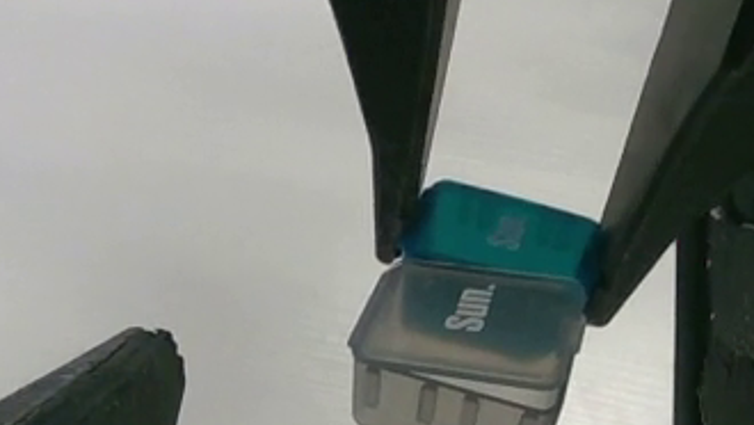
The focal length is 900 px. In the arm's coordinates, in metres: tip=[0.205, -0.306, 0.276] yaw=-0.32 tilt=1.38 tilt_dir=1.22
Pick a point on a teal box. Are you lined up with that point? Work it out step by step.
Teal box: at (469, 227)
Going straight down, the gripper lands at: (438, 354)
Offset right in the picture ≈ 0.008 m
Offset up in the picture ≈ 0.036 m
Picture right, in the arm's axes = (cos(yaw), sin(yaw)) = (cos(-0.32), sin(-0.32)) = (0.949, -0.315)
Picture up, in the arm's axes = (-sin(yaw), cos(yaw)) = (0.315, 0.949)
Move = offset right × picture right + offset up × picture up = 0.008 × (0.949, -0.315) + 0.036 × (0.315, 0.949) = (0.019, 0.032) m
Target = tip + move = (0.205, -0.306) + (0.019, 0.032) = (0.224, -0.274) m
Length of the move = √(0.019² + 0.032²) = 0.037 m
Lined up (within 0.02 m)? 0.037 ≥ 0.02, so no
